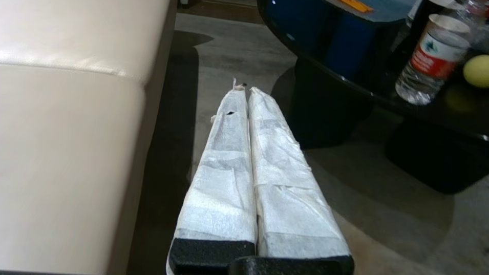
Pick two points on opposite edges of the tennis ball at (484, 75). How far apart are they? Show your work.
Physical size ≈ 6.6 cm
Edge pixels: (484, 55), (484, 87)
Apparent size = 87 - 55 = 32 px
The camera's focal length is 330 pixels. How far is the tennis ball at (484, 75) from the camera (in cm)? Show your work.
Distance from the camera = focal length * physical size / apparent size = 330 * 6.6 / 32 = 68.1 cm
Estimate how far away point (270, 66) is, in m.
1.49
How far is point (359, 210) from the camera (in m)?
0.95
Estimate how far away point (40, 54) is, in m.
0.57
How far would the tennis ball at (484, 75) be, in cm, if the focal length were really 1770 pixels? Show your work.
Distance from the camera = focal length * physical size / apparent size = 1770 * 6.6 / 32 = 365.1 cm
